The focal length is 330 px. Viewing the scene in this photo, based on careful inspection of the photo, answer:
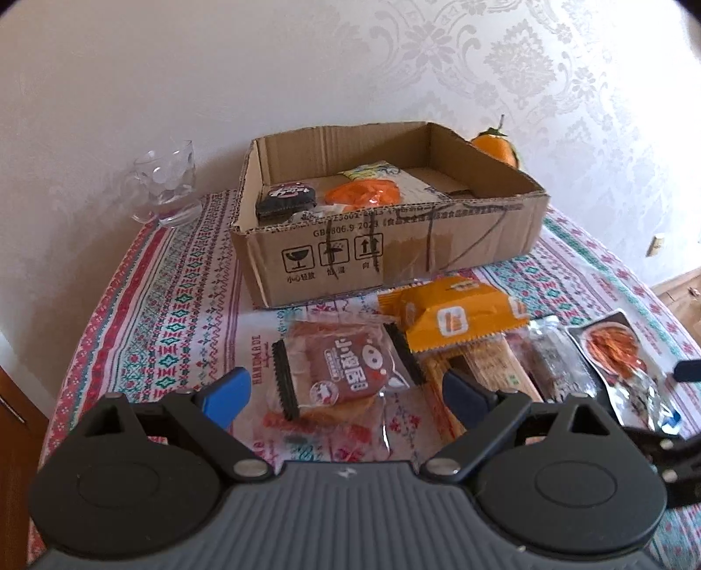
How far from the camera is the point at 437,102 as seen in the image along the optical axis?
404 millimetres

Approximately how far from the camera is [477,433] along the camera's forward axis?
0.232 ft

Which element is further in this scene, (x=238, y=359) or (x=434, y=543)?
(x=238, y=359)

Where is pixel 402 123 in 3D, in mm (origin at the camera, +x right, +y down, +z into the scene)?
(77, -233, 395)

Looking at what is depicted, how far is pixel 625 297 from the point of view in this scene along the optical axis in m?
0.225

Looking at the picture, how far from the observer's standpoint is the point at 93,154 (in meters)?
0.331

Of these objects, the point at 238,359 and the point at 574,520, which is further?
the point at 238,359

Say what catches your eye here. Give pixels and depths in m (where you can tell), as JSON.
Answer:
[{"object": "glass mug", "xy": [164, 184]}, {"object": "cardboard box", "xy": [394, 245], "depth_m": 0.221}, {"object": "patterned tablecloth", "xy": [175, 316], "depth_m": 0.239}, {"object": "orange packet", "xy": [363, 193], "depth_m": 0.316}, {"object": "black packet", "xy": [285, 200], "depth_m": 0.302}, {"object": "brown cake packet", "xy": [339, 373], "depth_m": 0.161}]

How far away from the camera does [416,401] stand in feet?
0.574

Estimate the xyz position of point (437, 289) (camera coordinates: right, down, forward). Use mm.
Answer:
(55, -3, 192)

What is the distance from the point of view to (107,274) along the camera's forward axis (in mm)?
448

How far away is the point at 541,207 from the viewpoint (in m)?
0.227

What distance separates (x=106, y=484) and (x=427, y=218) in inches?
8.56

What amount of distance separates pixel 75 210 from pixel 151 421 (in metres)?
0.500

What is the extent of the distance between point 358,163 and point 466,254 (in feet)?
0.788

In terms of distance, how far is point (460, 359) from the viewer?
6.78 inches

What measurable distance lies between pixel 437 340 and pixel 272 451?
0.342 feet

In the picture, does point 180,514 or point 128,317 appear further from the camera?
point 128,317
